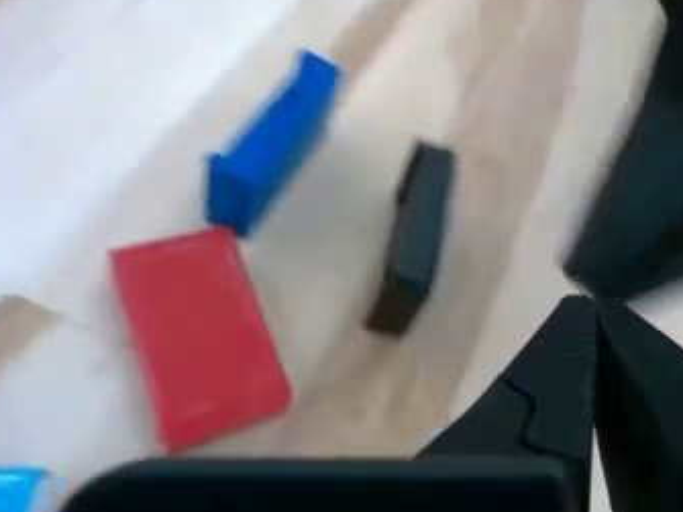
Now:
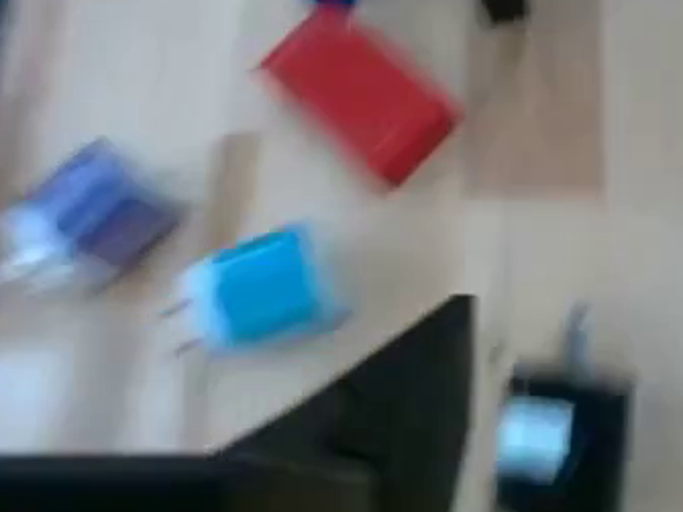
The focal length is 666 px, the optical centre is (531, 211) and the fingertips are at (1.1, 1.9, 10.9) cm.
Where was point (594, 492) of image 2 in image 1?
out of view
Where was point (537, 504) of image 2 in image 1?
out of view
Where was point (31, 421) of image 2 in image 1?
out of view
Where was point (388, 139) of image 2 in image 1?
[197, 412]
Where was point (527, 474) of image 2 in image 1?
out of view
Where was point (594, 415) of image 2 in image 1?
out of view
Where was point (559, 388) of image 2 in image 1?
out of view
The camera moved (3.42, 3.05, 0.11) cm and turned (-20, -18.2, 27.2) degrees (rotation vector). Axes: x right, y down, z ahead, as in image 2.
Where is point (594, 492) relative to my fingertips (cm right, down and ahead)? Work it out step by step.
Same point in image 1: out of view, so can't triangulate
Depth by eye ≈ 15.5 cm
Right of the camera = (x - centre x) · depth / focal length = (594 - 531) · 15.5 / 666 = 1.5 cm
Down from the camera = (y - centre y) · depth / focal length = (492 - 211) · 15.5 / 666 = 6.5 cm
From the fingertips = (right, down, depth) - fingertips = (1.5, 6.5, 15.5) - (1.1, 1.9, 10.9) = (0.4, 4.6, 4.6) cm
Would the fingertips close on that exact spot? no
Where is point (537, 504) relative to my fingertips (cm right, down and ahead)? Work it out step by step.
Same point in image 1: out of view, so can't triangulate
Depth by eye ≈ 15.6 cm
Right of the camera = (x - centre x) · depth / focal length = (537 - 531) · 15.6 / 666 = 0.1 cm
Down from the camera = (y - centre y) · depth / focal length = (504 - 211) · 15.6 / 666 = 6.9 cm
From the fingertips = (right, down, depth) - fingertips = (0.1, 6.9, 15.6) - (1.1, 1.9, 10.9) = (-1.0, 5.0, 4.7) cm
Would the fingertips close on that exact spot? no
